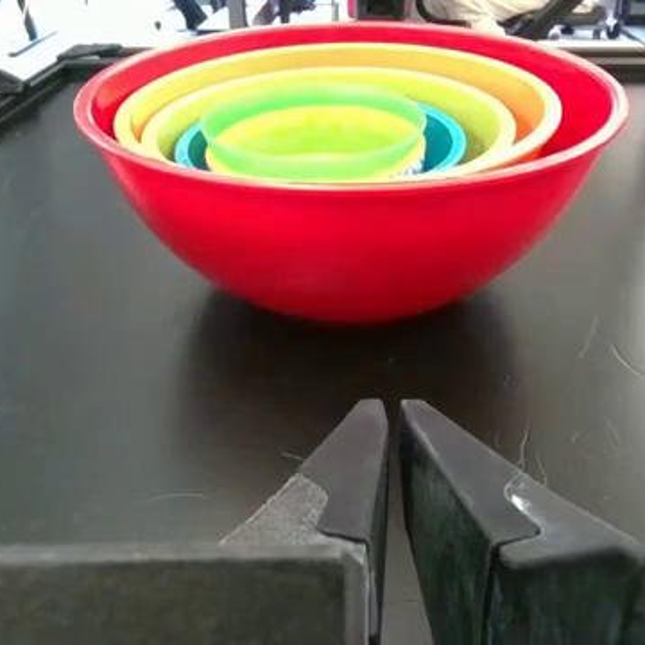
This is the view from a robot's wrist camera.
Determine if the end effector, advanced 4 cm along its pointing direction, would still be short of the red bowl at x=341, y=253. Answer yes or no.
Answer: yes
